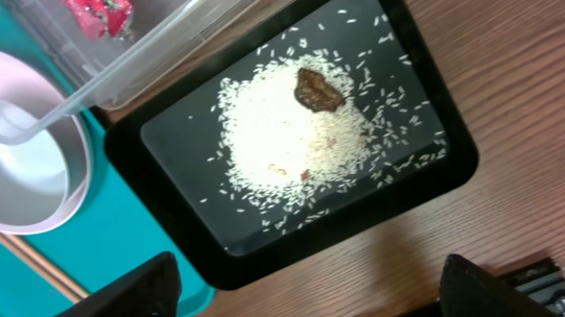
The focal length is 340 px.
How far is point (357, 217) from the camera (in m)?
0.312
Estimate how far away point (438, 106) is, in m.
0.287
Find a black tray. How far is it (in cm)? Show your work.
Position in the image: (159, 143)
Opposite edges: (168, 232), (431, 57)
Apparent size = sqrt((431 - 168)**2 + (232 - 57)**2) = 316 px
Real size ~ 27.9 cm
Depth = focal length * real size / apparent size = 340 * 27.9 / 316 = 30.0 cm
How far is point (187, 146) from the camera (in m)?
0.322
